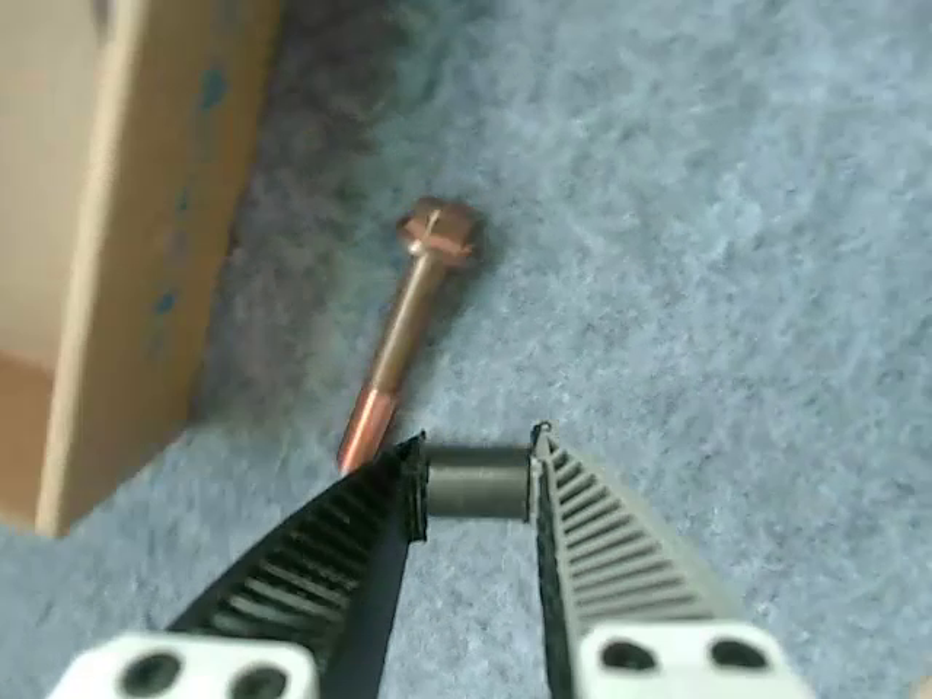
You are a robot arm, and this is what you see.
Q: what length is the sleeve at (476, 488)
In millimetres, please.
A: 19 millimetres
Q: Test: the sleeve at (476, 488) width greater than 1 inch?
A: no
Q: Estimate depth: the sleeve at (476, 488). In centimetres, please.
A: 11.5 centimetres
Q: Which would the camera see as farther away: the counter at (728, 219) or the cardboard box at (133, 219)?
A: the counter
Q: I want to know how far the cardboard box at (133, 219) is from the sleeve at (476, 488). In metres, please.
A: 0.079 metres
